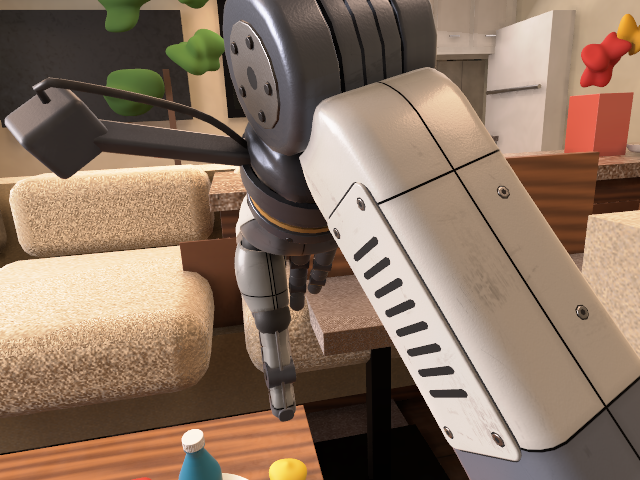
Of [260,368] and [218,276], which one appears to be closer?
[260,368]

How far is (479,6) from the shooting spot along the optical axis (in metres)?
3.946

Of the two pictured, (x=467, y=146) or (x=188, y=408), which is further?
(x=188, y=408)

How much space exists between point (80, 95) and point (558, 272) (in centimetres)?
454.1

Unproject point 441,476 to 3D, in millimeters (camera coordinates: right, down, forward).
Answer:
(393, 766, 1408)

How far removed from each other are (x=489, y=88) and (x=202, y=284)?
3.799 m

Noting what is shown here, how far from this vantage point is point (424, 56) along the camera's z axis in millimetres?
146

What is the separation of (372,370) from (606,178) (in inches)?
49.79

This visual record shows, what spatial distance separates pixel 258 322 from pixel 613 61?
2.369 metres

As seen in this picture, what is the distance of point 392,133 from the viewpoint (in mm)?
124

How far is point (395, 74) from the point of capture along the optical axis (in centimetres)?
14.3

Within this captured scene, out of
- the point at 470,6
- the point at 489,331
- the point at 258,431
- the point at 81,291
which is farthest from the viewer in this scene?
the point at 470,6

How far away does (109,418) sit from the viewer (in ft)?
4.982

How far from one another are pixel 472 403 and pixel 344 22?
0.115m

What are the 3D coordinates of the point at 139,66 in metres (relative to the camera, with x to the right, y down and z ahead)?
(-1.624, -1.561, 3.913)

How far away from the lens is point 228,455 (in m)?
0.951

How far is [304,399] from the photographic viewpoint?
165.8 centimetres

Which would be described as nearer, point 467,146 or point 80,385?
point 467,146

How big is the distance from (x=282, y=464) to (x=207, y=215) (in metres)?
1.369

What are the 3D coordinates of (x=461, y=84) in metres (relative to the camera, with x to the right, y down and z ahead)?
(1.495, -1.643, 4.595)

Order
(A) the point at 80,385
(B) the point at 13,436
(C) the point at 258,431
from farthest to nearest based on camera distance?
1. (B) the point at 13,436
2. (A) the point at 80,385
3. (C) the point at 258,431

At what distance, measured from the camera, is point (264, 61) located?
13.4 centimetres

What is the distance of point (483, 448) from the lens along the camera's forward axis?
12.2cm
